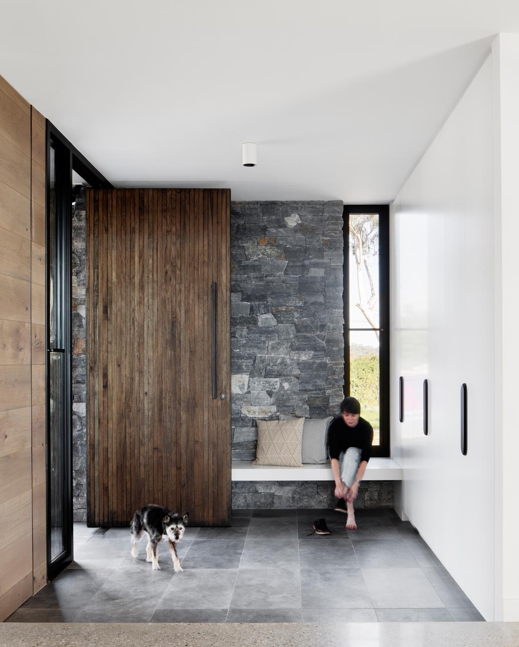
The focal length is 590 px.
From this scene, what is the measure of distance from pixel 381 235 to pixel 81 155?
2775 millimetres

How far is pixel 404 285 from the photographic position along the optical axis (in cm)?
470

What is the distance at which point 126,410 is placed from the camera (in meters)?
4.70

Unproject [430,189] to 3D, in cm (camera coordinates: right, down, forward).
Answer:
(111, -87, 382)

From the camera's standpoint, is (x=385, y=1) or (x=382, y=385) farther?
(x=382, y=385)

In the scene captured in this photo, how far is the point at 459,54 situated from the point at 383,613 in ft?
8.99

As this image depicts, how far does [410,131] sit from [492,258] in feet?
4.56

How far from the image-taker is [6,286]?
288 centimetres

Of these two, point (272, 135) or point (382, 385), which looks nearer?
point (272, 135)

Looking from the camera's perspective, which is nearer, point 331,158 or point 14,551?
point 14,551

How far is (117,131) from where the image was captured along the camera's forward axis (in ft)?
11.9

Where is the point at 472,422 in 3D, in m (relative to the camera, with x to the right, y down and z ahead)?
(1.03, 0.48, 2.87)

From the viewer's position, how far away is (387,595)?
3262 millimetres

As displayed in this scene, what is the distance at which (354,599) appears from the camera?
3193 millimetres

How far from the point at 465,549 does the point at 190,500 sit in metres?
2.29

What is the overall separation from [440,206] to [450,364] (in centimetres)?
98

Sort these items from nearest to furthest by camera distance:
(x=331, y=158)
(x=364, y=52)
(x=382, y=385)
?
1. (x=364, y=52)
2. (x=331, y=158)
3. (x=382, y=385)

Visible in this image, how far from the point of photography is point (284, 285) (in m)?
5.31

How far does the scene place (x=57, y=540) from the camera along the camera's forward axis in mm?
3639

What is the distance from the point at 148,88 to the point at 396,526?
3628mm

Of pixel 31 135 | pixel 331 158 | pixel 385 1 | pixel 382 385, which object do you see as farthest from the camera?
pixel 382 385

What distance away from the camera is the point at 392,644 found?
126 cm

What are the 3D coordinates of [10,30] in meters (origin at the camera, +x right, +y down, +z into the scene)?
(-1.05, -1.23, 2.48)
